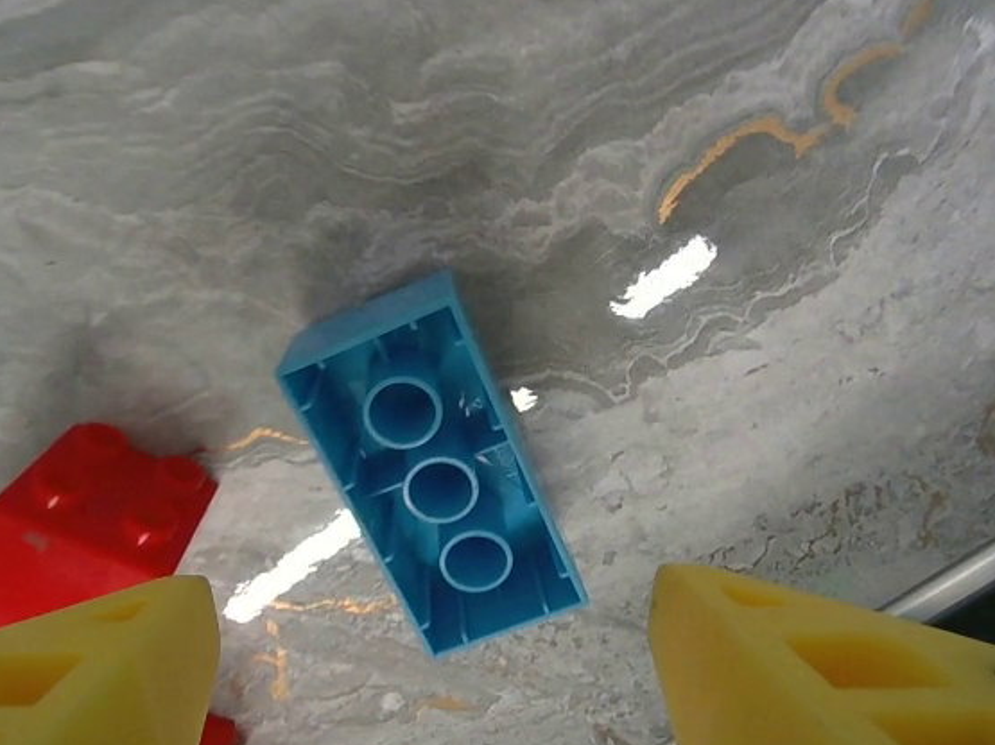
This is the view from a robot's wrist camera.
If this photo were flipped left-to-right, would the red brick @ (85, 518) appear to the right or left of the light blue brick @ (427, 453)? right
To correct an aim that landed on the red brick @ (85, 518) when the light blue brick @ (427, 453) was the target, which way in the image should it move, left or right? right
